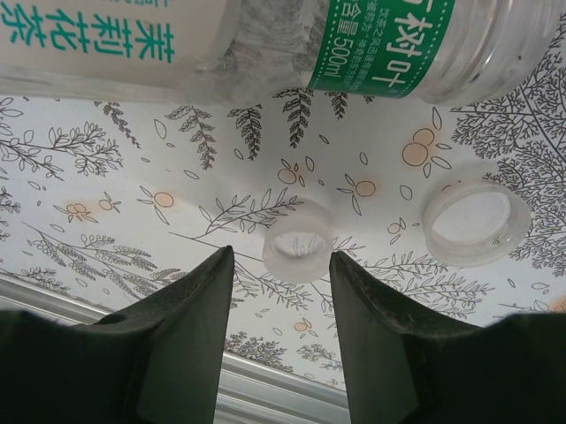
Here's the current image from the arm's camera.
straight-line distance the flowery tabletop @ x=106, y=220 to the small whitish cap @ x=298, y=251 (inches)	3.6
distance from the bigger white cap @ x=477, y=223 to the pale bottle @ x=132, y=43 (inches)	5.8
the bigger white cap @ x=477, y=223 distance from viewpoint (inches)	5.9
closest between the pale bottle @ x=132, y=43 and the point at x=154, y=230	pale bottle @ x=132, y=43
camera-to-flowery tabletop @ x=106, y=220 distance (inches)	6.4
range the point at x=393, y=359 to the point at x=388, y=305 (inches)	1.0
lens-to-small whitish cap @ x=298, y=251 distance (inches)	6.5
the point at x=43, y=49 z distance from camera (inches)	2.5
